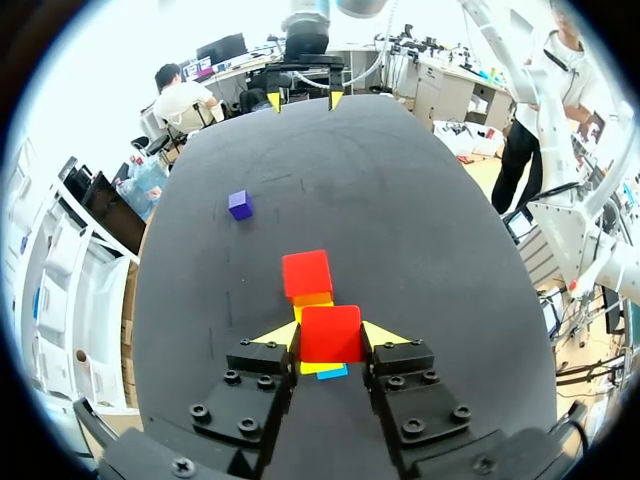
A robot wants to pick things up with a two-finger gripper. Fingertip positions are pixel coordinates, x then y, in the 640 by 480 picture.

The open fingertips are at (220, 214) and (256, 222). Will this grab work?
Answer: No

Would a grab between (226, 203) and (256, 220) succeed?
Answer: Yes

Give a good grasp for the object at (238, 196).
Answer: [[228, 213], [258, 204]]

